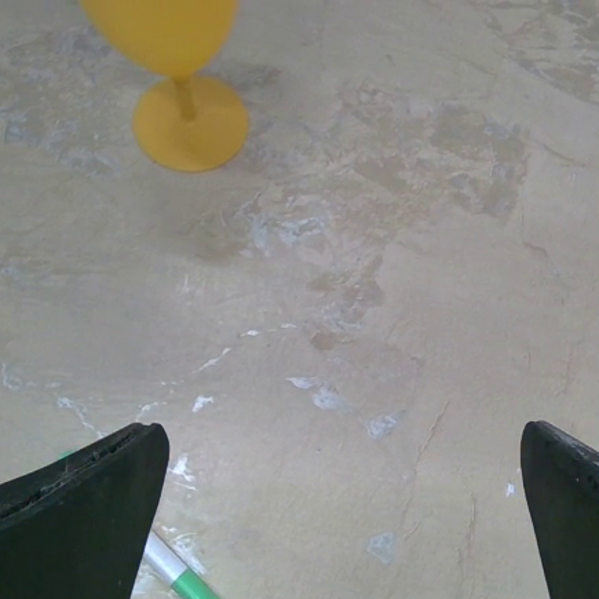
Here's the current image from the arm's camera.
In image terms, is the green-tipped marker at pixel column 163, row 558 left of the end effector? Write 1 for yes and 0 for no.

1

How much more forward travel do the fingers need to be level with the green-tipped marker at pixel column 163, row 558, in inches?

1.7 inches.

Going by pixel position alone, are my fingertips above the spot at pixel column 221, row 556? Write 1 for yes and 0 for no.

1.

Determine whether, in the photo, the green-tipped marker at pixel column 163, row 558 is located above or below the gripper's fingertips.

Below.

